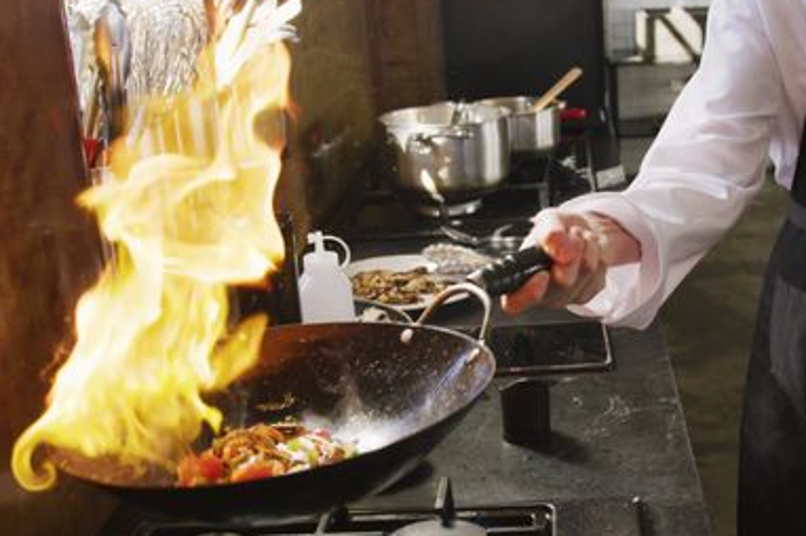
Between the bowl of food at pixel column 397, row 281 and the stir-fried food at pixel column 262, row 454, the one more in the foreground is the stir-fried food.
Measured in 3D, the distance from the stainless steel pot at pixel column 450, row 150 to the stir-fried food at pixel column 262, row 454 is 1.36 m.
Measured across, the stainless steel pot at pixel column 450, row 150 comes to 0.20 m.
